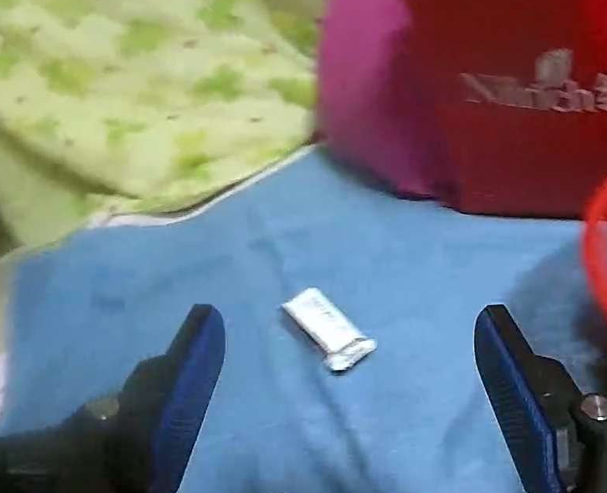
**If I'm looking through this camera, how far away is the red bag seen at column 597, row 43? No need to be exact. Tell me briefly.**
I'd estimate 12 inches.

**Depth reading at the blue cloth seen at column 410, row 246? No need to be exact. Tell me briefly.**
The depth is 22 inches.

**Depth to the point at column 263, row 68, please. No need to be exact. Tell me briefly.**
Depth: 40 inches.

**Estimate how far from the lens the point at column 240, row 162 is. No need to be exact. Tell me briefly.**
It's roughly 38 inches from the lens.

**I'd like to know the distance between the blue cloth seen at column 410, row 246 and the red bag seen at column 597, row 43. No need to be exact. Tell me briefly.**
12 inches or so.

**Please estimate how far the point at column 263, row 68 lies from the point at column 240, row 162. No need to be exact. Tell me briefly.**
Around 9 inches, point to point.

